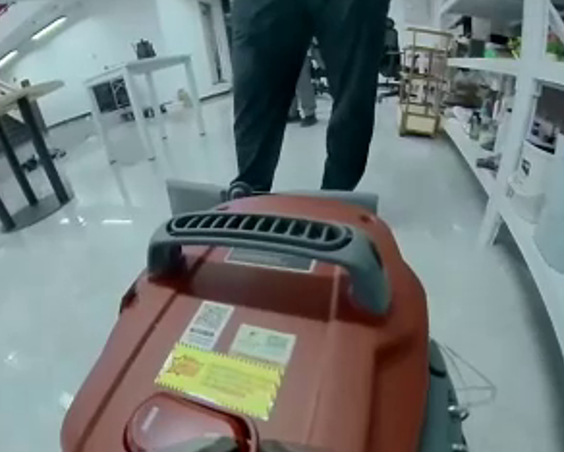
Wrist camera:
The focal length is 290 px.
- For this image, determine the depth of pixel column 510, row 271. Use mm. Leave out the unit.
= 835
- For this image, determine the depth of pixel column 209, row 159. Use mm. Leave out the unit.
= 2075
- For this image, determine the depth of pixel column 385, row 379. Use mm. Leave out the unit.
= 125
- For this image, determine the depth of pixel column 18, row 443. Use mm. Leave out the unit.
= 397
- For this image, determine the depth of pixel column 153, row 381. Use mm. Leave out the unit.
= 119
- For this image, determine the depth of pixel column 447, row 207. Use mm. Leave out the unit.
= 1214
